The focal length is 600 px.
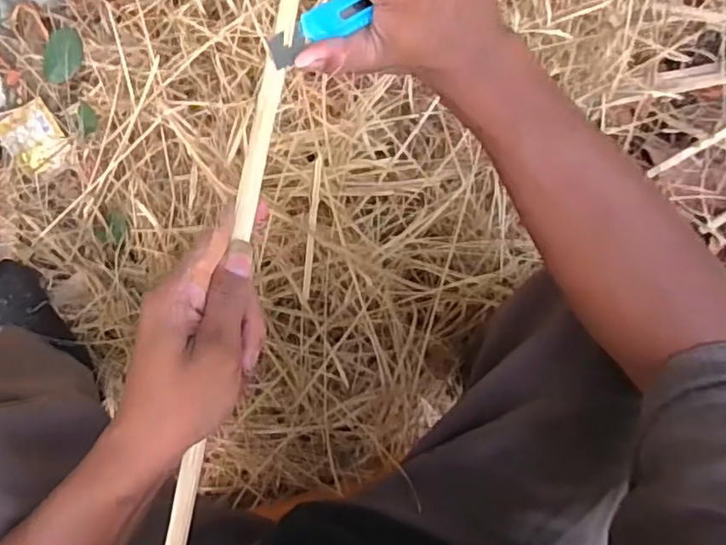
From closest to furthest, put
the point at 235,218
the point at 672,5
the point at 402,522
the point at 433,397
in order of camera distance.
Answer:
the point at 235,218
the point at 402,522
the point at 433,397
the point at 672,5

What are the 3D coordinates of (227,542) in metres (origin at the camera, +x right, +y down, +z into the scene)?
(-0.123, 0.239, 0.518)

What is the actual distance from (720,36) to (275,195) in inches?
25.90

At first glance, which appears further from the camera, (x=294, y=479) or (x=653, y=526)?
(x=294, y=479)

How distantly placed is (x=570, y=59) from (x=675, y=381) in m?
0.561

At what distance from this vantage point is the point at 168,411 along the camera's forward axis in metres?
0.281

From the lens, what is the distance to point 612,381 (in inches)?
18.28

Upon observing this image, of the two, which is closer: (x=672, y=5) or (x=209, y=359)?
(x=209, y=359)

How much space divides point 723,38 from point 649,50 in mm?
152

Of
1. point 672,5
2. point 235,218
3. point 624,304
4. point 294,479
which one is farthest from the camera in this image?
point 672,5

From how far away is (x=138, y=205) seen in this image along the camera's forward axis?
79.8 cm

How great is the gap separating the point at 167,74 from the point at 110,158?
0.136 meters

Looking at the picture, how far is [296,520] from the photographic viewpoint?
1.773 ft

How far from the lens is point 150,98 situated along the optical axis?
0.758 metres

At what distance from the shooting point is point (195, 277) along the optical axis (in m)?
0.300

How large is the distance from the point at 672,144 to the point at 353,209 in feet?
1.585

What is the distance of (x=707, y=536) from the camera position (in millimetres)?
305

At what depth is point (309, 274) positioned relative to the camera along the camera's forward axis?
2.311ft

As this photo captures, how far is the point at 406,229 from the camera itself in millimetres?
739

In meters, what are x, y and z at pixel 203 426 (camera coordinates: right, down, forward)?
(-0.080, 0.076, 0.287)

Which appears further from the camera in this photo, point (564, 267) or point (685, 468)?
point (564, 267)

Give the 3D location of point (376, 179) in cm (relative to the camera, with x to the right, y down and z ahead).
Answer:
(0.7, -10.8, 73.0)

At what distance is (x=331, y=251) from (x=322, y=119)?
0.154m
